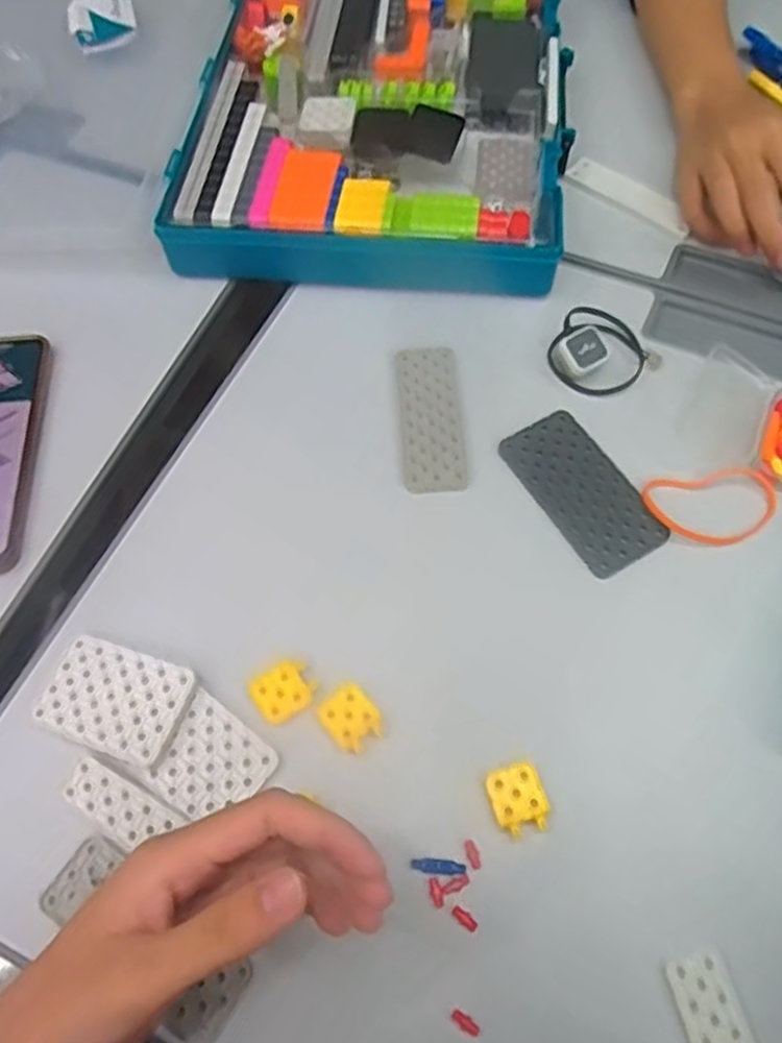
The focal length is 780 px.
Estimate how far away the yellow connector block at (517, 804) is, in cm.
36.0
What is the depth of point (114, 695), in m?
0.39
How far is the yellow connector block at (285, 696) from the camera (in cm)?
39.2
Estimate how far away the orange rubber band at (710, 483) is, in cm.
42.7
